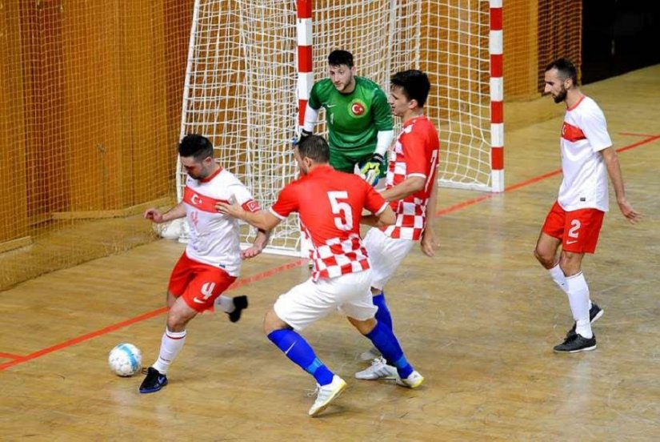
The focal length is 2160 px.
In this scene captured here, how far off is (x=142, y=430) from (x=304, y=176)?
175 cm

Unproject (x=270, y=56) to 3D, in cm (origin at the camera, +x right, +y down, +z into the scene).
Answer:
(-59, -164, 2156)

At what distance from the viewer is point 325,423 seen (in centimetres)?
1271

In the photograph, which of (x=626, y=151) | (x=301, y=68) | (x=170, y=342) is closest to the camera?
(x=170, y=342)

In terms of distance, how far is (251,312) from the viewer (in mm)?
16736

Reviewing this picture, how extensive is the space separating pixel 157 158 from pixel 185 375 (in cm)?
940

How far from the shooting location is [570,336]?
588 inches

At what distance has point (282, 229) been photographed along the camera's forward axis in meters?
21.2

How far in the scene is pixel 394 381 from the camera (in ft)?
45.8

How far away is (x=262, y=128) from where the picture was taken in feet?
72.5

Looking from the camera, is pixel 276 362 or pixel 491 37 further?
pixel 491 37

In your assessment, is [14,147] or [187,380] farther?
[14,147]

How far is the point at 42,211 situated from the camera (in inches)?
865

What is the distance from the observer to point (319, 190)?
12395mm

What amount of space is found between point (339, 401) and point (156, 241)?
7.80 m

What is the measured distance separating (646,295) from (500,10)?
654 centimetres

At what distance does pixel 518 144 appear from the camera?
94.4 ft

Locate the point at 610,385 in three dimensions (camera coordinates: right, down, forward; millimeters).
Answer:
(1773, 1041, 13681)

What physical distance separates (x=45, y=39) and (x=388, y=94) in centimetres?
416

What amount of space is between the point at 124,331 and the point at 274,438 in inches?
153

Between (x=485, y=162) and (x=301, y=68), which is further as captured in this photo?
(x=485, y=162)

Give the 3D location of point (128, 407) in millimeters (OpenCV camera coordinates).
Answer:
(-1237, 1141, 13254)

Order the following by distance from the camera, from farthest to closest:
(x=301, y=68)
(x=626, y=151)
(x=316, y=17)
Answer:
(x=626, y=151) → (x=316, y=17) → (x=301, y=68)
